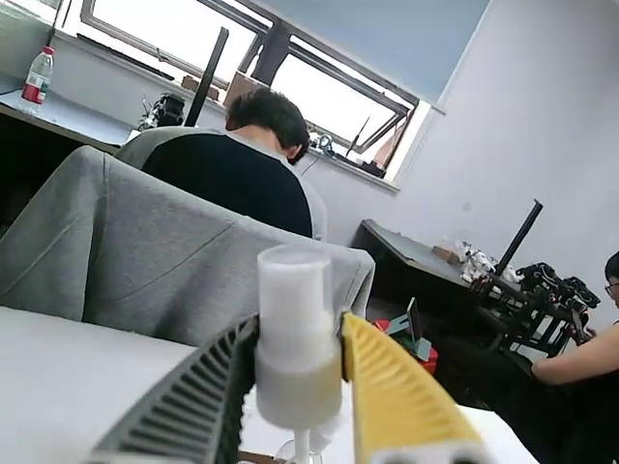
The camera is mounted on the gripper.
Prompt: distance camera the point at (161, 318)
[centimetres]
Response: 57

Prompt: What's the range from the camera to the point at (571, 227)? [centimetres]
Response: 261

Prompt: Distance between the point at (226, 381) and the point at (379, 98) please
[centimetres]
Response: 231

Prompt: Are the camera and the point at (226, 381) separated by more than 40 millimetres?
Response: yes

